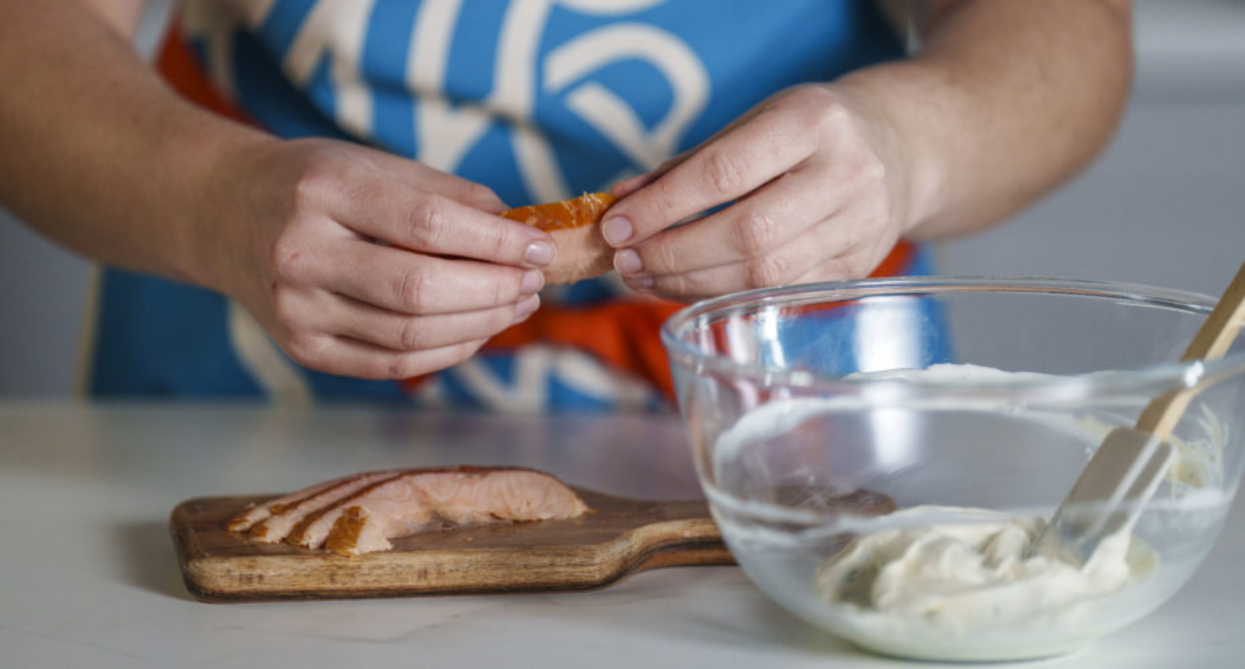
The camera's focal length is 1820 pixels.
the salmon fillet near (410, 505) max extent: 155 millimetres
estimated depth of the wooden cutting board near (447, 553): 770 millimetres
